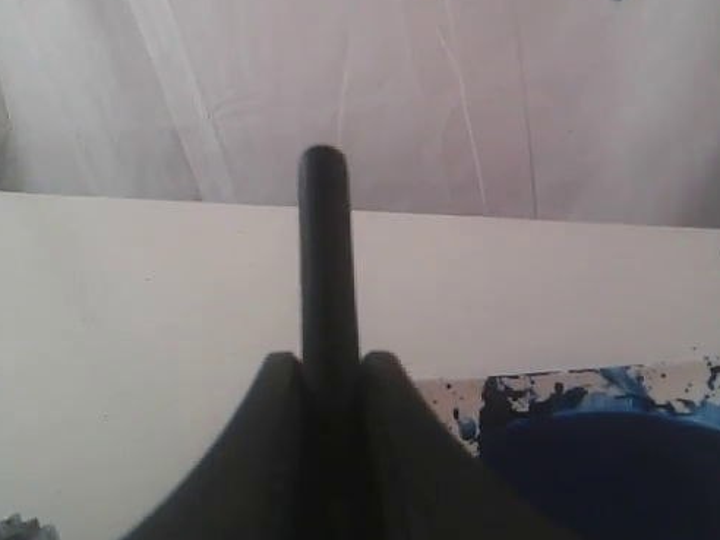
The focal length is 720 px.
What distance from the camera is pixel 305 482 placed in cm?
10.0

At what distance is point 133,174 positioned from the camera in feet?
3.056

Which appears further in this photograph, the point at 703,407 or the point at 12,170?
the point at 12,170

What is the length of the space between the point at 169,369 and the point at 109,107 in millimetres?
513

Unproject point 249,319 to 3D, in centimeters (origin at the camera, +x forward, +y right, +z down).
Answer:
(52.6, -8.1, 3.6)

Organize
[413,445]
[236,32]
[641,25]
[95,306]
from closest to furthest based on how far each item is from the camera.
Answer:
[413,445]
[641,25]
[95,306]
[236,32]

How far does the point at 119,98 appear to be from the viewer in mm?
867

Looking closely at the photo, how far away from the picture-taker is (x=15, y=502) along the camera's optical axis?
410 mm

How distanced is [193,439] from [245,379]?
0.178 feet

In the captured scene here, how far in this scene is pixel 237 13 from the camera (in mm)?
708

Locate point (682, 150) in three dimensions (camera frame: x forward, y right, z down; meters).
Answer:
(0.564, 0.245, -0.092)

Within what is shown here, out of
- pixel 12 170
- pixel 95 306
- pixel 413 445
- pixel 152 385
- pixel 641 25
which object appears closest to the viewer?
pixel 413 445

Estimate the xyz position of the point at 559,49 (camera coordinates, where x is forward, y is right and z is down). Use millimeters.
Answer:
(580, 160, -177)

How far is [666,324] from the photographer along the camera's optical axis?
0.425 meters

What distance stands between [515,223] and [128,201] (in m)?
0.454

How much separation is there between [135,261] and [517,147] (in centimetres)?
36.2

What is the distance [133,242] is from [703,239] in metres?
0.493

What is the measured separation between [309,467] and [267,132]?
704 millimetres

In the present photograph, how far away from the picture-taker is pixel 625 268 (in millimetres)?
480

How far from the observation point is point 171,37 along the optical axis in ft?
2.520

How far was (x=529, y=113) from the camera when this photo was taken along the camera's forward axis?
2.041 feet

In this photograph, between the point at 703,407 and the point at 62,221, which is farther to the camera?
the point at 62,221

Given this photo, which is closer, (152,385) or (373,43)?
(152,385)
